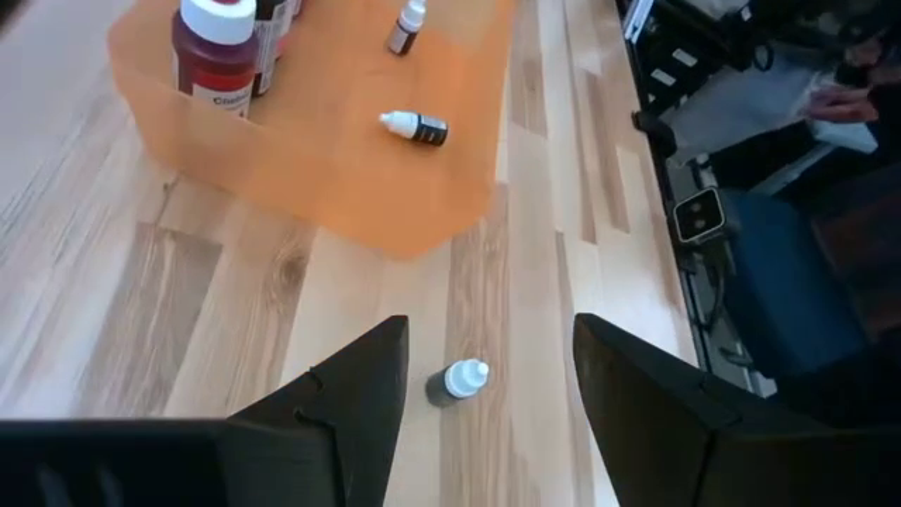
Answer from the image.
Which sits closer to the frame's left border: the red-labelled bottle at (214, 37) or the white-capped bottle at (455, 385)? the red-labelled bottle
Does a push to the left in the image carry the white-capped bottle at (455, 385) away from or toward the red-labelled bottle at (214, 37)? toward
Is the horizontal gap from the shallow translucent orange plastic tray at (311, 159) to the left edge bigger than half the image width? no
